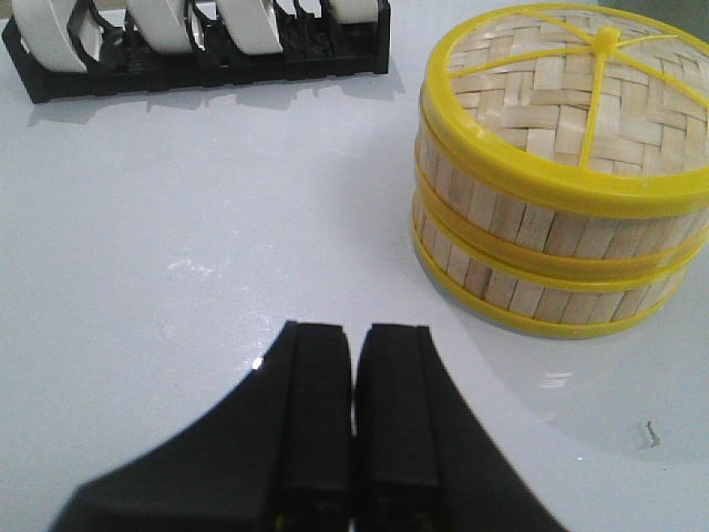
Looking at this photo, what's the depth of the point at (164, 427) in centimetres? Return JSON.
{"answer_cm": 34.8}
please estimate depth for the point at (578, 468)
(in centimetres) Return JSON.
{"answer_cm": 33.1}
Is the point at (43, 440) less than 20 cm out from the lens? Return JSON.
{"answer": false}
